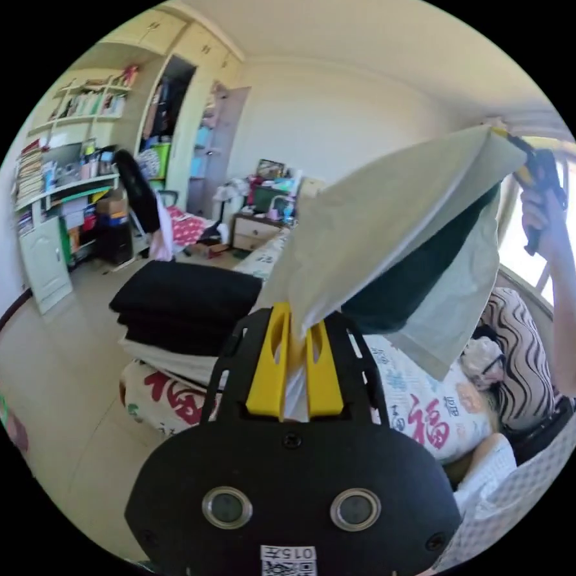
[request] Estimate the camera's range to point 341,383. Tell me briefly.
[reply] Point 341,383 has a depth from the camera of 6.5 centimeters.
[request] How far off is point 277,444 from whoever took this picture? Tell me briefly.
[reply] Measured from the camera, point 277,444 is 4.2 centimeters away.
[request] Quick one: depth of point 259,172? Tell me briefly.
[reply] Looking through the camera, point 259,172 is about 205.9 centimeters away.
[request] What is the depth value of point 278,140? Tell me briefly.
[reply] Point 278,140 lies at roughly 187.2 centimeters from the camera.
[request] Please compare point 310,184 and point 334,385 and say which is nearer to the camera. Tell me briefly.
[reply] Between point 310,184 and point 334,385, the one more in the foreground is point 334,385.
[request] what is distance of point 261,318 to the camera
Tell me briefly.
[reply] Point 261,318 appears at a camera distance of 10.4 centimeters.
